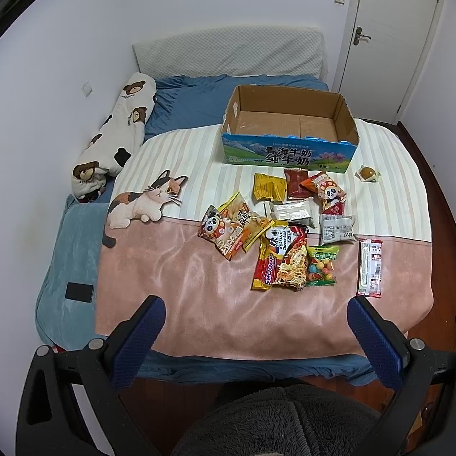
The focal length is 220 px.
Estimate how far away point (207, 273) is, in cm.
48.5
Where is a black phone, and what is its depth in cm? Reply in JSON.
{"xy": [79, 291], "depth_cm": 66.5}
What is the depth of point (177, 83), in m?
1.392
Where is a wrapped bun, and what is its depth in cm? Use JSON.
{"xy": [369, 173], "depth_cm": 55.8}
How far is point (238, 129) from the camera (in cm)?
62.5
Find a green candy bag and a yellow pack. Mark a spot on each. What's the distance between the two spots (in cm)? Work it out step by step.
Green candy bag: pixel (321, 267), depth ≈ 47.9 cm
Yellow pack: pixel (270, 186), depth ≈ 55.8 cm
Offset in the image plane ≈ 22.2 cm
Depth offset = 55.8 - 47.9 = 7.9 cm
Straight-line distance = √(offset in the image plane² + depth offset²) = √(22.2² + 7.9²) = 23.6 cm
